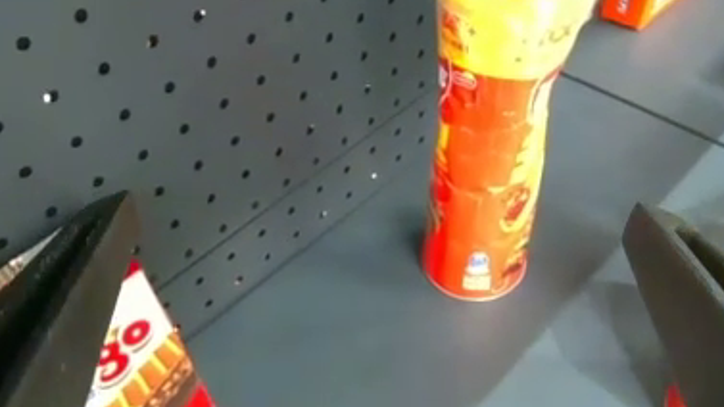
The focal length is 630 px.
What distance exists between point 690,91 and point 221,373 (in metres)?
0.41

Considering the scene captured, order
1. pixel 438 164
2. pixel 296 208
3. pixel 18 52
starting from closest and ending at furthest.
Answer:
pixel 18 52, pixel 438 164, pixel 296 208

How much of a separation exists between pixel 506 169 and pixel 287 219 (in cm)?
15.0

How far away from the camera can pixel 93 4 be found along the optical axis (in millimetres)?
244

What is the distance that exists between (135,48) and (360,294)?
0.667 ft

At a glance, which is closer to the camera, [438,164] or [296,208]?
[438,164]

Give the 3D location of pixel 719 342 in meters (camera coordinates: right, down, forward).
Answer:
(0.051, 0.020, 0.090)

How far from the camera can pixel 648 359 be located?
0.36 m

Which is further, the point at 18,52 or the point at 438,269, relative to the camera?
the point at 438,269

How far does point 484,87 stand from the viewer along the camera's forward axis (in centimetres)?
27.7

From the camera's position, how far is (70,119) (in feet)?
0.85

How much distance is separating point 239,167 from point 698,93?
1.208 ft

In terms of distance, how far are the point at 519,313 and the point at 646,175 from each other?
6.17 inches

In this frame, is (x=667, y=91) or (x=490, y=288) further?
(x=667, y=91)

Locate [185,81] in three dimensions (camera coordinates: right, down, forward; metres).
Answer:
(-0.082, -0.057, 0.293)

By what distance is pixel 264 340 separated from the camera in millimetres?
377

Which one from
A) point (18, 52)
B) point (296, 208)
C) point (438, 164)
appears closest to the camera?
point (18, 52)

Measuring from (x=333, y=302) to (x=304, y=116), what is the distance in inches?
4.64

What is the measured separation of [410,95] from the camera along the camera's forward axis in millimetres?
425

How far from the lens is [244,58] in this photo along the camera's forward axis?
0.31m

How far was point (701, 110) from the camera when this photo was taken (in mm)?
489

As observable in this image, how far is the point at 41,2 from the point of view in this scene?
22.9 centimetres

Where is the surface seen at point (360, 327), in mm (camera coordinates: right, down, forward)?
(-1, 77, 381)
